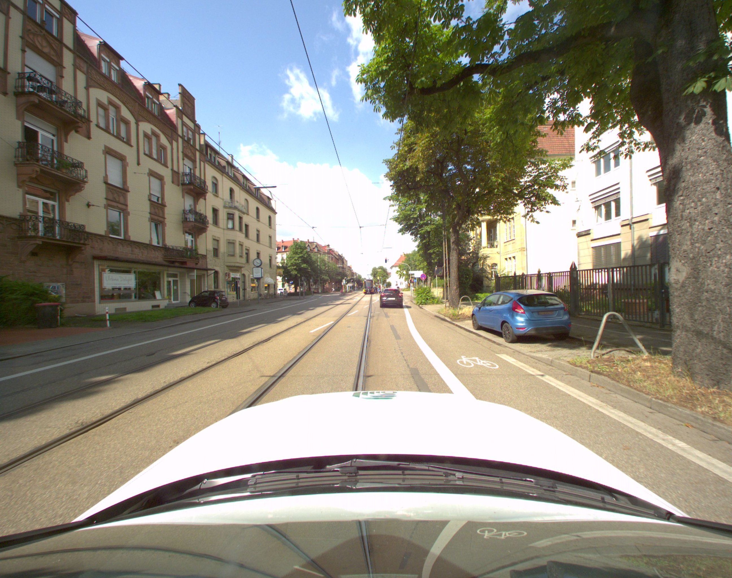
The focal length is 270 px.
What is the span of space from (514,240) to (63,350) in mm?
31681

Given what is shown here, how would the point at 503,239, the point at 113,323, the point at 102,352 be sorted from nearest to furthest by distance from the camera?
the point at 102,352 < the point at 113,323 < the point at 503,239

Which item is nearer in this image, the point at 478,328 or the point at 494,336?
the point at 494,336

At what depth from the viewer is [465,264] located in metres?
29.8

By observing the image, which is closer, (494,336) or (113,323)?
(494,336)

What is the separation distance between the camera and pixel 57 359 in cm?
679

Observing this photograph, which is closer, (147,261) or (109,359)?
(109,359)

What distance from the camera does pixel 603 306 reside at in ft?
34.4

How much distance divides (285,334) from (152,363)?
3803mm

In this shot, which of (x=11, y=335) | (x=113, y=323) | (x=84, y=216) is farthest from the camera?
(x=84, y=216)

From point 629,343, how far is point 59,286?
24.5 m

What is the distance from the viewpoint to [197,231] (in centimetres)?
2703

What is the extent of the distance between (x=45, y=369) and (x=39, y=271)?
13705 millimetres

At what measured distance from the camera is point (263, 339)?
8.63 meters

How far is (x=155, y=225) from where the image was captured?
79.9ft

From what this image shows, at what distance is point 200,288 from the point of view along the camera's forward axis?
27988 millimetres

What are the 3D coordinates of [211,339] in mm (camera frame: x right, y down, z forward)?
(-5160, 1665, 8842)

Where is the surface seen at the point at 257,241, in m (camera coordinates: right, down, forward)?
(-17.58, -7.07, 42.42)

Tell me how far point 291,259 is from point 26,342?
196 feet

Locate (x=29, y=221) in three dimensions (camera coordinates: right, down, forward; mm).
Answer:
(-16718, -3168, 13399)

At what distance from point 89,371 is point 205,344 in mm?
2628

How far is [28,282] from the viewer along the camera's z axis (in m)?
12.0

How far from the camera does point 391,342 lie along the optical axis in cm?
767
